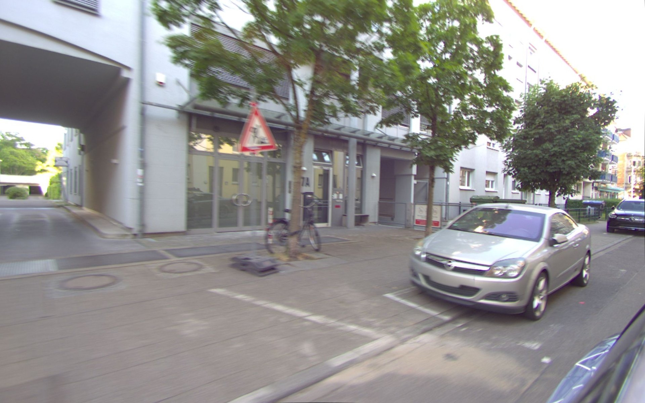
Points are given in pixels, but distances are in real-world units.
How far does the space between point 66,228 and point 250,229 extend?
544cm

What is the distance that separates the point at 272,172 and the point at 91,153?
9.43 metres

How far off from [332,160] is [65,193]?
25396 mm

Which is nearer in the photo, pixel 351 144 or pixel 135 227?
pixel 135 227

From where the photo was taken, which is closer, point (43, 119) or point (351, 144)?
point (351, 144)

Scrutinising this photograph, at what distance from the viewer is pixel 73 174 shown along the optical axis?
21718 mm

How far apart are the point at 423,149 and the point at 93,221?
10.5 m

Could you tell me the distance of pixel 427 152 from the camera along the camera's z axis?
8.80 m

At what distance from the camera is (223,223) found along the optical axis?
10526mm

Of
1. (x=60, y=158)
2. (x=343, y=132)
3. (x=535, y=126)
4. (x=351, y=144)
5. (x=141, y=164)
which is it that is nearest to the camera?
(x=141, y=164)

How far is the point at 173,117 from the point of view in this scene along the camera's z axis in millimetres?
9298

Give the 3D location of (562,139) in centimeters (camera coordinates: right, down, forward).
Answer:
(1148, -265, 1564)

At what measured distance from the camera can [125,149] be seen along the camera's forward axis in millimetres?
9183

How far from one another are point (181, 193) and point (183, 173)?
0.53m

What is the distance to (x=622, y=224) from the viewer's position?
51.4 ft

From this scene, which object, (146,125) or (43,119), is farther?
(43,119)

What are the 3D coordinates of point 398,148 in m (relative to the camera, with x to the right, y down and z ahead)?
(3.87, -2.26, 16.04)

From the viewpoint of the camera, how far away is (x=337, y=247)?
320 inches

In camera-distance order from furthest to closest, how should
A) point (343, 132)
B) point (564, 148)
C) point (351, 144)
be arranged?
point (564, 148) > point (351, 144) > point (343, 132)

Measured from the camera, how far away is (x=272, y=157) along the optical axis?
11601mm

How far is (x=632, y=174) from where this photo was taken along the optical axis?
258 feet

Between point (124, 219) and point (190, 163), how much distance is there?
7.52 feet

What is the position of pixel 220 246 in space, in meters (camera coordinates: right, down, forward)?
(-2.25, 1.09, 7.71)
